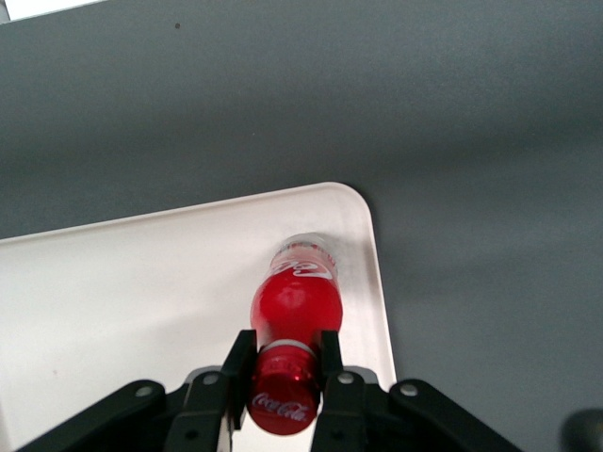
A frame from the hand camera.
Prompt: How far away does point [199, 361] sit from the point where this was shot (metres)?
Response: Around 0.320 metres

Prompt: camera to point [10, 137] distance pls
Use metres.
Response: Around 0.307 metres

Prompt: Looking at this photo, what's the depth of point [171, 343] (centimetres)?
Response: Around 31.9 centimetres

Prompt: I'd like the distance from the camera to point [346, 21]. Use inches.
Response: Around 11.6 inches

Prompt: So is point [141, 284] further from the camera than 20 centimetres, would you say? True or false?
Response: True

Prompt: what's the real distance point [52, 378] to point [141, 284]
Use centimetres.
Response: Around 12.1 centimetres

